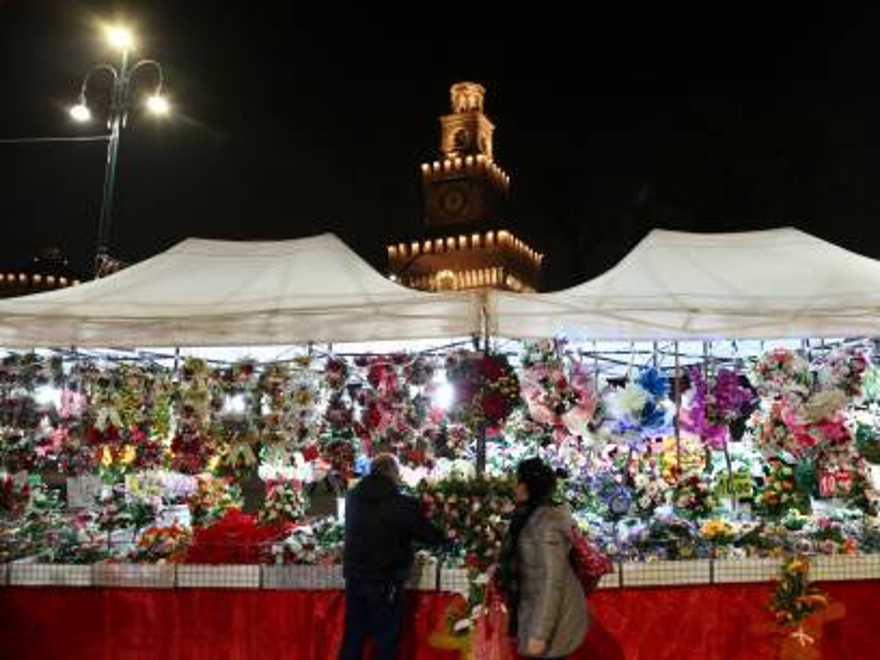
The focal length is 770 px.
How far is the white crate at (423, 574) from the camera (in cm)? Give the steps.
Edges: (406, 585), (440, 585)
Actual span ≈ 22.9 cm
Span in the image = 440 − 406 = 34 px
Depth = focal length × actual span ÷ span in the image = 770 × 22.9 ÷ 34 = 518.6 cm
